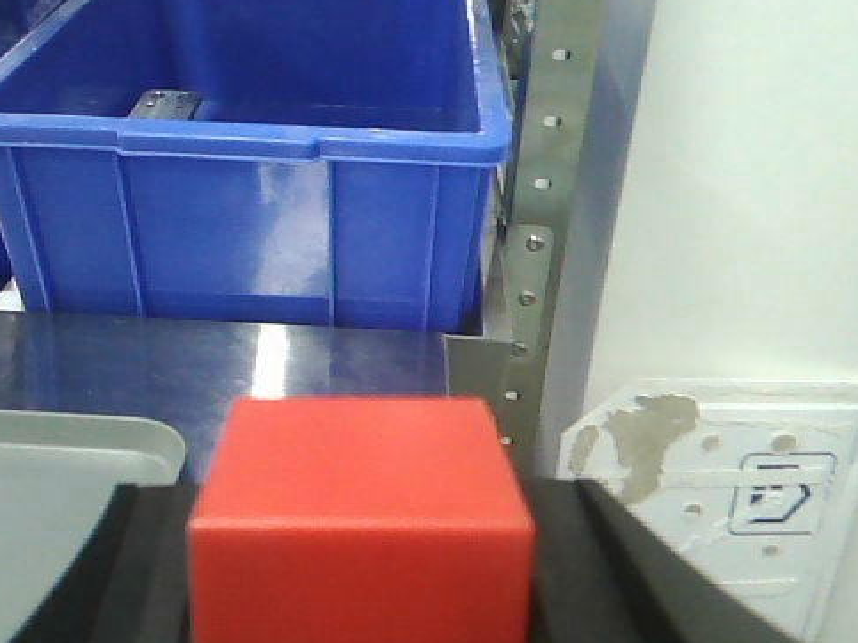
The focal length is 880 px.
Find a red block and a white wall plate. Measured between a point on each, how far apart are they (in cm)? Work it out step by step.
Red block: pixel (356, 597), depth ≈ 8.2 cm
White wall plate: pixel (743, 494), depth ≈ 89.0 cm
Offset in the image plane ≈ 42.4 cm
Depth offset = 89.0 − 8.2 = 80.8 cm
Distance = √(offset in the image plane² + depth offset²) = √(42.4² + 80.8²) = 91.2 cm
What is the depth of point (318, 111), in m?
0.97
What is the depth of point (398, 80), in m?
0.95
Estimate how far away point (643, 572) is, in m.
0.08
